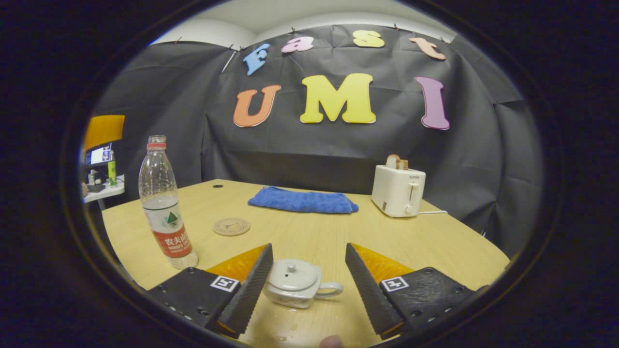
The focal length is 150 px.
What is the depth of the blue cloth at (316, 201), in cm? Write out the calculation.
Real size ~ 35.2 cm
Edges: (255, 196), (358, 206)
Size in the image = sqrt((358 - 255)**2 + (206 - 196)**2) = 103 px
Distance = focal length * real size / size in the image = 150 * 35.2 / 103 = 51.3 cm
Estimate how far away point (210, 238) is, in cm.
24.7
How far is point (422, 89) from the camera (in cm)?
42.9
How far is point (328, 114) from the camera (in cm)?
64.8
